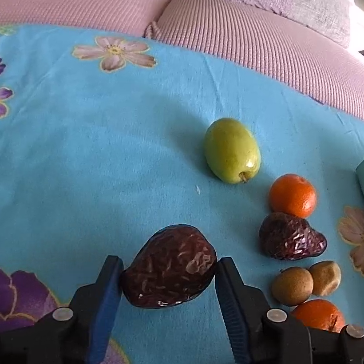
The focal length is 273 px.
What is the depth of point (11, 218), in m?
0.139
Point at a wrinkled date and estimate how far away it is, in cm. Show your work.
Pixel: (168, 267)
Edges: (132, 305), (205, 238)
Size in the image = sqrt((205 - 132)^2 + (305 - 238)^2) = 99 px
Real size: about 4.3 cm
Distance = focal length * real size / size in the image = 273 * 4.3 / 99 = 11.9 cm
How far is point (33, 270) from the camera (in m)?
0.127
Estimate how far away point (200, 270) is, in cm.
11.1
